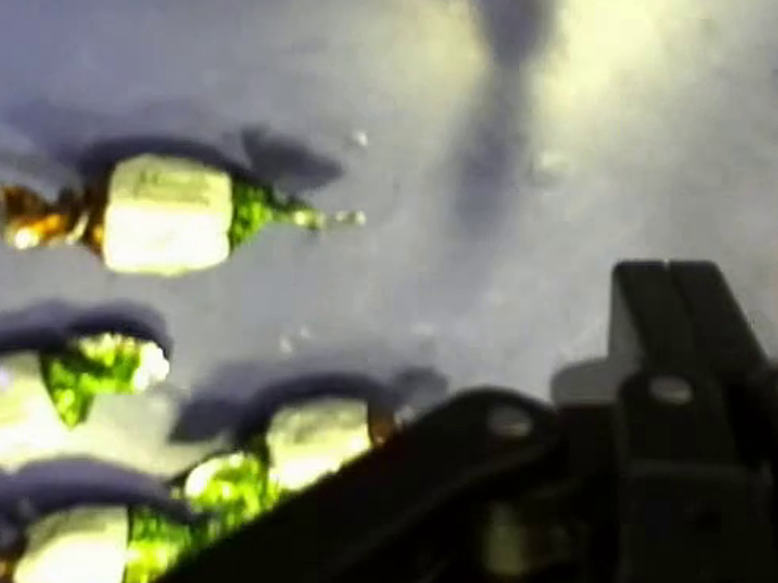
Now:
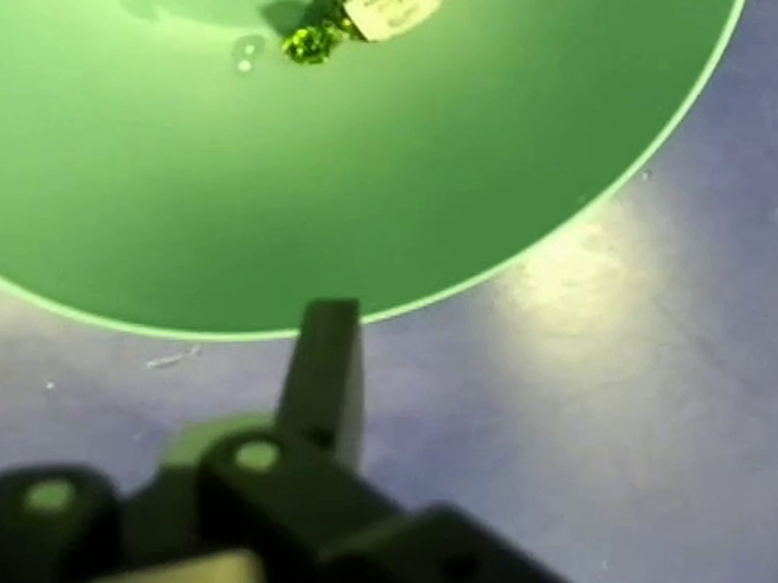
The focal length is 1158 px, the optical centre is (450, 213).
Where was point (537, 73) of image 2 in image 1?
out of view
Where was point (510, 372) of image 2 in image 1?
out of view
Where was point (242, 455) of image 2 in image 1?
on the gripper
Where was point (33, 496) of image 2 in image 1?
on the gripper
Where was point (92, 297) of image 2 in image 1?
out of view
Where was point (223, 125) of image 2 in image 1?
out of view
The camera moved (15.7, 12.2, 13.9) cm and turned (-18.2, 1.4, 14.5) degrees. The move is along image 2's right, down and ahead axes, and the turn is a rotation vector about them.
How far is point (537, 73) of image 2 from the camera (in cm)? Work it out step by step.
In image 1: out of view, so can't triangulate
Estimated depth ≈ 27.5 cm
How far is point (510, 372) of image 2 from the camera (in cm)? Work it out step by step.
In image 1: out of view, so can't triangulate
Estimated depth ≈ 43.6 cm
